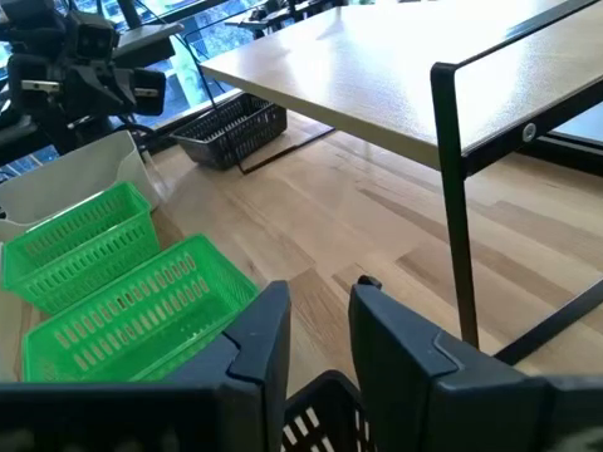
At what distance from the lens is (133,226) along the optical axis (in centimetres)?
40.4

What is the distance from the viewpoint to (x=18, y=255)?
16.64 inches

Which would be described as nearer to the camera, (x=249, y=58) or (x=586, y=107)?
(x=586, y=107)

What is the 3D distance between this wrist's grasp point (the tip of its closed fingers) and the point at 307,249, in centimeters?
27.3

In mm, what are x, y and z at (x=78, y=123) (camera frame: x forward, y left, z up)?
(640, 361, 166)

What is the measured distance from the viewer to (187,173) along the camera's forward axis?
0.605 metres

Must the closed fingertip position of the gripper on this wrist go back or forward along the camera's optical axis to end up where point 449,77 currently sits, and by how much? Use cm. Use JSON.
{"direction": "forward", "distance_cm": 3.3}

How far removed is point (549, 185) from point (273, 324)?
1.207 feet

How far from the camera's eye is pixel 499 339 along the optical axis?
0.259 metres

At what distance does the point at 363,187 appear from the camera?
44.2 cm

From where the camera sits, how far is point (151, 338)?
0.335 meters

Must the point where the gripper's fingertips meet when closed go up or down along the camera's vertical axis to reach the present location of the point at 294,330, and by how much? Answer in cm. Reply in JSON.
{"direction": "down", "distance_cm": 6.0}

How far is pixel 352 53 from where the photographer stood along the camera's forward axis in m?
0.317

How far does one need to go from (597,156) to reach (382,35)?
20.9 centimetres

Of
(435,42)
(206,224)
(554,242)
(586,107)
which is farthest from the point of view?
(206,224)

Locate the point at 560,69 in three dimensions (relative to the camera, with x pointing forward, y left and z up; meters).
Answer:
(0.193, -0.119, 0.072)

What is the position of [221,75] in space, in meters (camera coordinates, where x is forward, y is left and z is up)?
(0.409, 0.081, 0.152)

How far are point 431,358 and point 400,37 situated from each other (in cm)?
30.4

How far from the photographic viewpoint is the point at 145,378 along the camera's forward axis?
24.1 centimetres

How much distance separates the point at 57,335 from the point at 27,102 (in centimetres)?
30.1

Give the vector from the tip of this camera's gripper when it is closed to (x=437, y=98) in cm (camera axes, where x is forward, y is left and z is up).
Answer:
(4.0, -4.4, 6.5)

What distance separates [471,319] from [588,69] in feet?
0.412

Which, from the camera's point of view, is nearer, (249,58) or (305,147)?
(249,58)

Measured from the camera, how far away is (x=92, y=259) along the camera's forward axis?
1.272 ft

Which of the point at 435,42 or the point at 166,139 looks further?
the point at 166,139

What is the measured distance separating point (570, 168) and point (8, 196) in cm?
67.0

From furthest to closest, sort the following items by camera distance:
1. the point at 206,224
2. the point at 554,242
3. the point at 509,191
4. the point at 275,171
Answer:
the point at 275,171 > the point at 206,224 > the point at 509,191 > the point at 554,242
